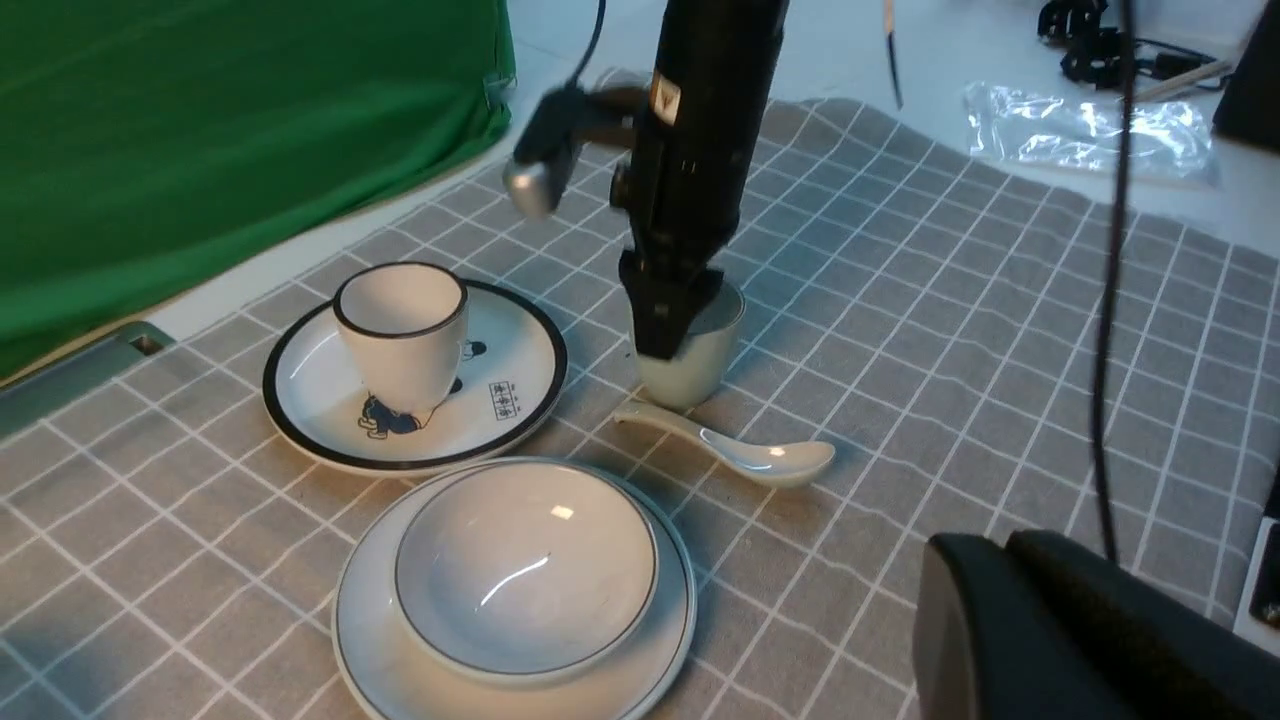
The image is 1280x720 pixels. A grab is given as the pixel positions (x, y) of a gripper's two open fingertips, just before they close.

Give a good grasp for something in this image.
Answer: [[331, 357], [482, 337]]

